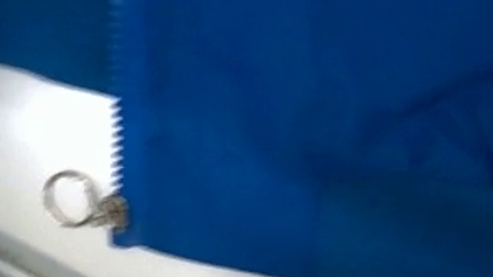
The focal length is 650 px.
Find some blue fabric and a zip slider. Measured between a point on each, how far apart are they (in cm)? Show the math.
Blue fabric: at (413, 37), depth ≈ 16.3 cm
Zip slider: at (104, 210), depth ≈ 22.8 cm
Gap across the image ≈ 9.6 cm
Depth gap = 22.8 − 16.3 = 6.5 cm
Distance = √(gap across the image² + depth gap²) = √(9.6² + 6.5²) = 11.6 cm
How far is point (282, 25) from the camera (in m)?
0.171
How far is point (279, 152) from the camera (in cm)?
19.2
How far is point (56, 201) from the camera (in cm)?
23.9
